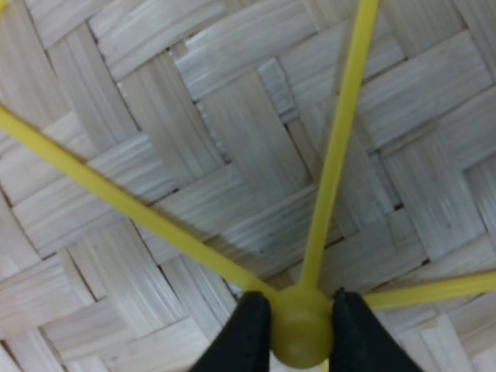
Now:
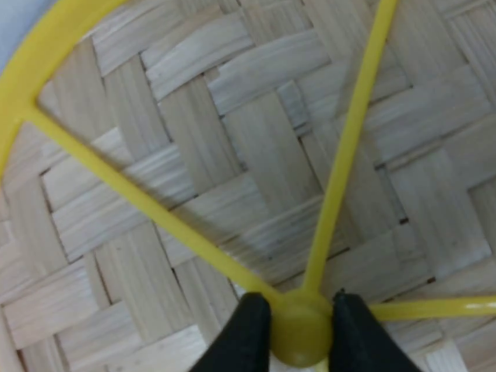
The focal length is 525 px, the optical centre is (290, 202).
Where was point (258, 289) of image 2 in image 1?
moved
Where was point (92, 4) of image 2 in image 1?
out of view
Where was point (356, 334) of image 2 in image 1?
on the gripper
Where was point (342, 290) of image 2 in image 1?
on the gripper
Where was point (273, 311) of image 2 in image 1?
on the gripper
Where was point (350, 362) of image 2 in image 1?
on the gripper
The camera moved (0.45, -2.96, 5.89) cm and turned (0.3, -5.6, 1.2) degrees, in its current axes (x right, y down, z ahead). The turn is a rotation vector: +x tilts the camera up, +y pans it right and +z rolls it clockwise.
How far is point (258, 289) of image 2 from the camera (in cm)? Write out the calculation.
Same point in image 1: it moved, so can't triangulate
Estimated depth ≈ 11.6 cm
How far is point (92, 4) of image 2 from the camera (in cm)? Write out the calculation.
Same point in image 1: out of view, so can't triangulate
Estimated depth ≈ 13.1 cm
